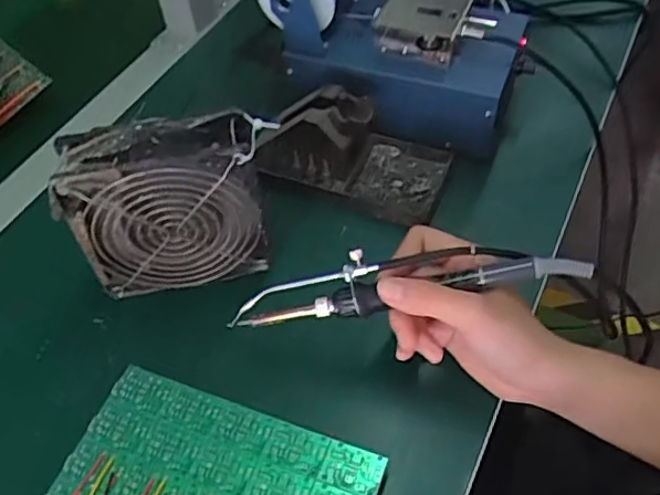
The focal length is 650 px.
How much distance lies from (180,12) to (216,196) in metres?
0.34

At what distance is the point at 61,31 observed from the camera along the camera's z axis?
0.86m

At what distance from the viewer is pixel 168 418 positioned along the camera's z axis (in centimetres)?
39.8

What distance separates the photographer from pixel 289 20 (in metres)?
0.52

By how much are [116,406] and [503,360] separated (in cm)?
23.5

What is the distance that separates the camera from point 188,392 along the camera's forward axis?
409mm

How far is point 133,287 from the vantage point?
466 mm

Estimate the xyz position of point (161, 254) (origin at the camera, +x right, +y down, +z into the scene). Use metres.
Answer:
(-0.114, 0.005, 0.445)

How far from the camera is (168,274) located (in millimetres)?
462

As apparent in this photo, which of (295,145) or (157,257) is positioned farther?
(295,145)

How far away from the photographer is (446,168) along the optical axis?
0.52 metres

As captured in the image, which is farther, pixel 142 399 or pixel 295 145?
pixel 295 145

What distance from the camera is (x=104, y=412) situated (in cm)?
40.3

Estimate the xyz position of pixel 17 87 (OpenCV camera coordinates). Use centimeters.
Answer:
(-29.5, -15.0, 61.7)

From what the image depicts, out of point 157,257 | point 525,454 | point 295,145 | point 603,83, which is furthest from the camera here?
point 603,83

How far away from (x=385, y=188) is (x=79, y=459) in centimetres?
28.7

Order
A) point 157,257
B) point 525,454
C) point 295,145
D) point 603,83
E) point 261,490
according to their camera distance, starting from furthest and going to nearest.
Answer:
point 603,83
point 525,454
point 295,145
point 157,257
point 261,490

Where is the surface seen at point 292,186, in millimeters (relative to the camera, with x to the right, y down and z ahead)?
(-30, -49, 520)

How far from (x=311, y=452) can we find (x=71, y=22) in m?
0.71

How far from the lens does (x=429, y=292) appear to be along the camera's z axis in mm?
371

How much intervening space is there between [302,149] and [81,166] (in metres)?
0.17

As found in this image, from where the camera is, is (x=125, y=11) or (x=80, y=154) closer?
(x=80, y=154)

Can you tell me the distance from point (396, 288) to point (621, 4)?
44.0 cm
